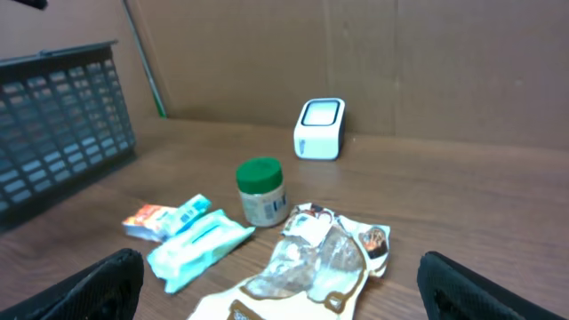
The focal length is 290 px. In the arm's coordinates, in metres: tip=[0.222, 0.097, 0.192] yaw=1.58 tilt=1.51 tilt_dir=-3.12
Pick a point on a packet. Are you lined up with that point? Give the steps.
Packet: at (180, 259)
Spot straight below the gripper: below the image
Gap right in the image ≈ -0.155 m
Gap up in the image ≈ 0.189 m
Image right, in the arm's axes = (cos(yaw), sin(yaw)) = (cos(1.58), sin(1.58)) = (-0.009, 1.000)
Image up, in the arm's axes = (-sin(yaw), cos(yaw)) = (-1.000, -0.009)
Move = gap right × image right + gap up × image up = -0.155 × (-0.009, 1.000) + 0.189 × (-1.000, -0.009) = (-0.188, -0.157) m
Goal = tip + move = (0.222, 0.097) + (-0.188, -0.157) = (0.034, -0.060) m
Distance to move = √((-0.188)² + (-0.157)²) = 0.245 m
Lined up (within 0.02 m)? 0.245 ≥ 0.02, so no
